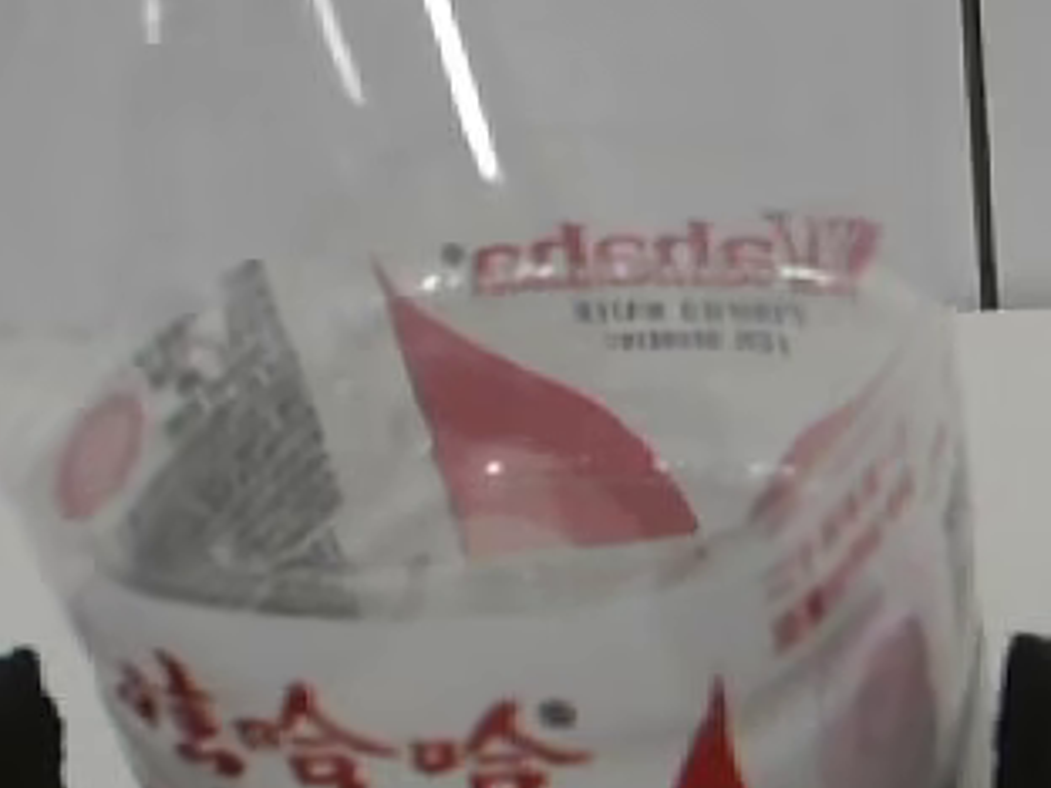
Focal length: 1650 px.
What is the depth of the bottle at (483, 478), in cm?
39.5
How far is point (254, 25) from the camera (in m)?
0.406
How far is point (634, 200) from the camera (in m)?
0.404
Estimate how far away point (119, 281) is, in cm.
46.8
